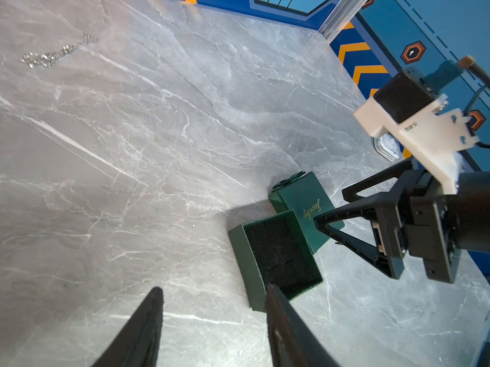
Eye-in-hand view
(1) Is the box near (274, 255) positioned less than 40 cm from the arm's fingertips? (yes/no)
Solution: yes
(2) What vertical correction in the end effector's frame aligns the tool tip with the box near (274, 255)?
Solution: down 9.2 cm
